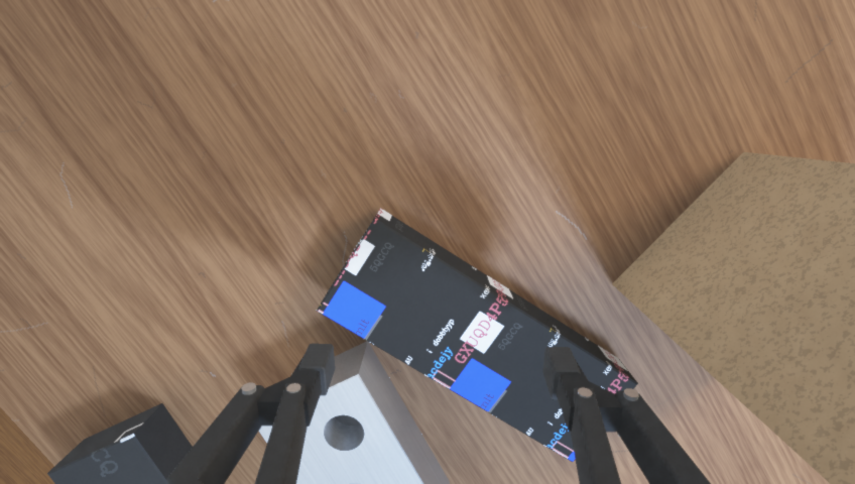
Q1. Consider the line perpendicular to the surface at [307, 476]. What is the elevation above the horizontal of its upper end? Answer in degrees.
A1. ~90 degrees

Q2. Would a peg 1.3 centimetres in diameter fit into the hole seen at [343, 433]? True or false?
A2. True

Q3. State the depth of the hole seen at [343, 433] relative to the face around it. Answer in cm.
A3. ~2.0 centimetres

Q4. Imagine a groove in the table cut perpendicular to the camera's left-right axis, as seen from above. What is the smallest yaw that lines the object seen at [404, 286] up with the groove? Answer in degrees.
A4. ~59 degrees

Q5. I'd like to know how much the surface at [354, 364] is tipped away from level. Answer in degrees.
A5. ~90 degrees

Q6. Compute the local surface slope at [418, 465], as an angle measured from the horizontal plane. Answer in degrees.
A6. ~89 degrees

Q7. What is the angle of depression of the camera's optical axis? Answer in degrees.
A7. ~76 degrees

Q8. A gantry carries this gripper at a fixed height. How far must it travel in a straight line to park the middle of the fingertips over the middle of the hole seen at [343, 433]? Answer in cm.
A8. ~6.6 centimetres

